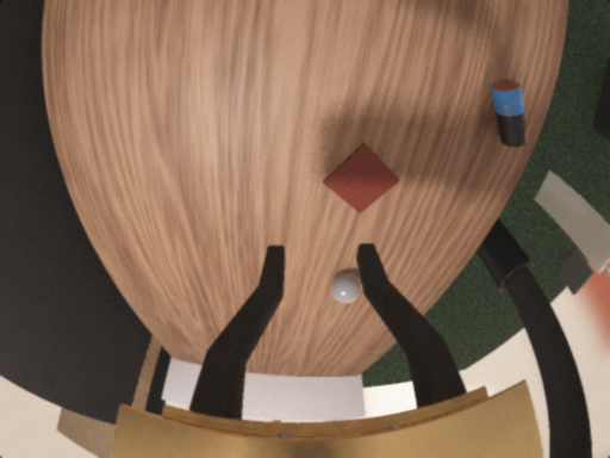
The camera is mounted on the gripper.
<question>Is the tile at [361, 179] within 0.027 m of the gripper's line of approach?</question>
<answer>no</answer>
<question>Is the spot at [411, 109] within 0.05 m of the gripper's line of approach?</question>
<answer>no</answer>
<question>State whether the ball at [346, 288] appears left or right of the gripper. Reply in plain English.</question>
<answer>Measured against the claw, the ball at [346, 288] lies right.</answer>
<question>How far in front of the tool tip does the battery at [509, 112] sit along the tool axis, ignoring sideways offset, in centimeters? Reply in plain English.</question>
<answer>To be level with the battery at [509, 112], the gripper must still advance 8.0 cm.</answer>
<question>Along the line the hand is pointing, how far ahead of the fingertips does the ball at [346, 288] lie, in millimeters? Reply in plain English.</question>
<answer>Measured along the approach axis, the fingertips are short of the ball at [346, 288] by 73 mm.</answer>
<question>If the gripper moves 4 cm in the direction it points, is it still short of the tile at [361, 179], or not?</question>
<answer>yes</answer>
